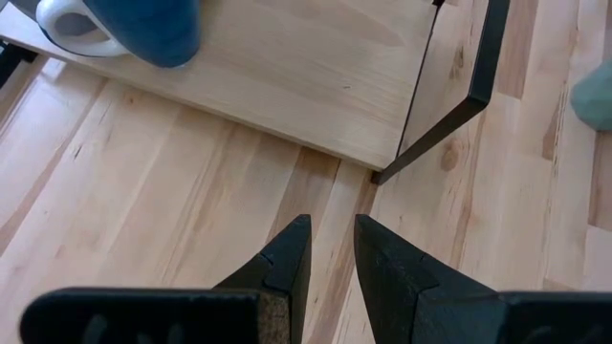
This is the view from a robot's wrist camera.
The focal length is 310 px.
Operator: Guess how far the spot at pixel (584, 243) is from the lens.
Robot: 12.4 inches
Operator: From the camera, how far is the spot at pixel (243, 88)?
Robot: 11.4 inches
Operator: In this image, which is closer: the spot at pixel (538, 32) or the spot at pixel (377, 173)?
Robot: the spot at pixel (377, 173)
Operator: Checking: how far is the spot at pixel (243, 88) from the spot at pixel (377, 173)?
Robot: 5.9 inches
